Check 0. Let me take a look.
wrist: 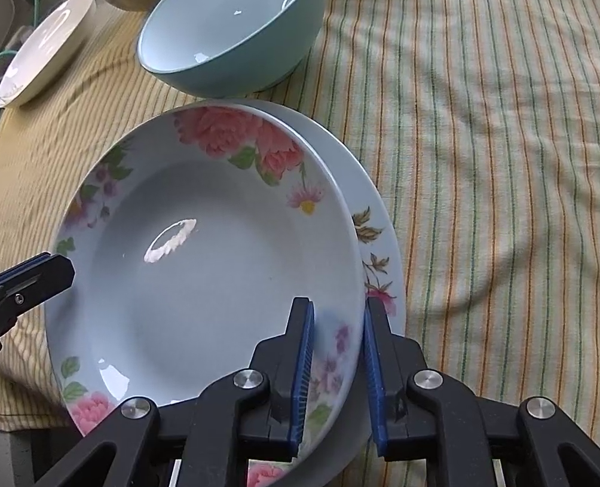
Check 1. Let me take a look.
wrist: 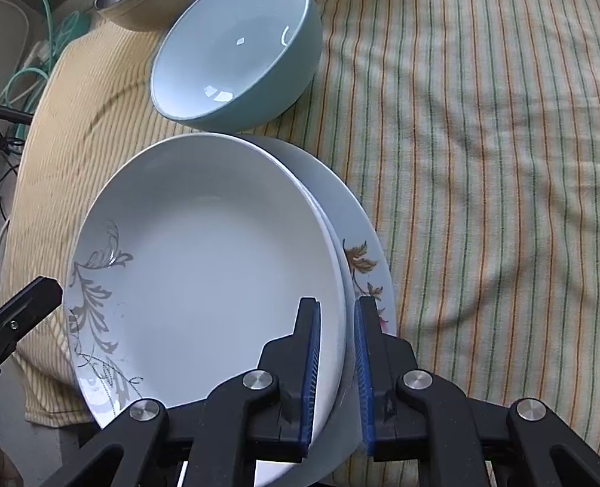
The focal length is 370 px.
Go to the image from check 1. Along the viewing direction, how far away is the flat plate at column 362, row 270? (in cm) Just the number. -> 16
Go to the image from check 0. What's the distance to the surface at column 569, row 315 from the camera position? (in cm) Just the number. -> 13
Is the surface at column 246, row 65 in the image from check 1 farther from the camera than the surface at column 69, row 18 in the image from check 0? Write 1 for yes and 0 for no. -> 0
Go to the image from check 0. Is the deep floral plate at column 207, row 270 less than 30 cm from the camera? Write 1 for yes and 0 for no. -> 1
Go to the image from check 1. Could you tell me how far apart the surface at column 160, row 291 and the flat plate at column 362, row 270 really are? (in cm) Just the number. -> 11
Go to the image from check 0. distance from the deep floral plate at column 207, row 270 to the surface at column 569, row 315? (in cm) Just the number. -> 17
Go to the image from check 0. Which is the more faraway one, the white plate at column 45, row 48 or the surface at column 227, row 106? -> white plate at column 45, row 48
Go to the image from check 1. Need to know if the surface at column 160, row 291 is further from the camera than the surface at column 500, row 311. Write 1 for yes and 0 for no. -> 1
